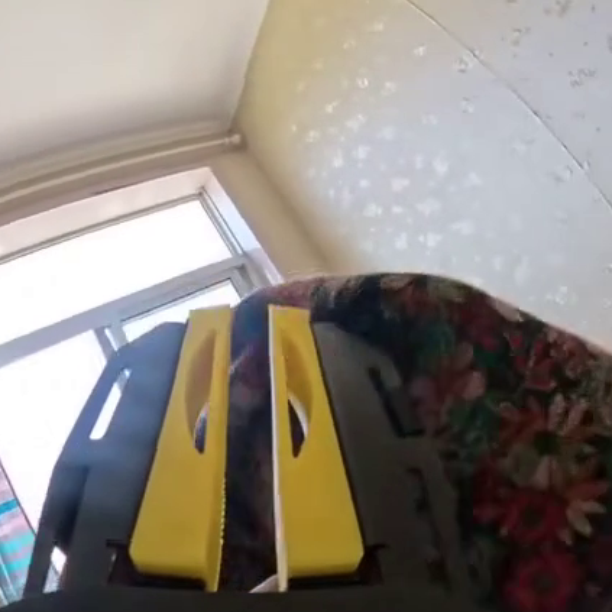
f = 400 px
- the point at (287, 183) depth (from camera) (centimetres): 206.1
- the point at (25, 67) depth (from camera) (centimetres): 121.0
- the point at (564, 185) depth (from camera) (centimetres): 102.5
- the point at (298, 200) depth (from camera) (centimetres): 204.2
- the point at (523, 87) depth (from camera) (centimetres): 99.7
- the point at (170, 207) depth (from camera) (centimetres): 215.6
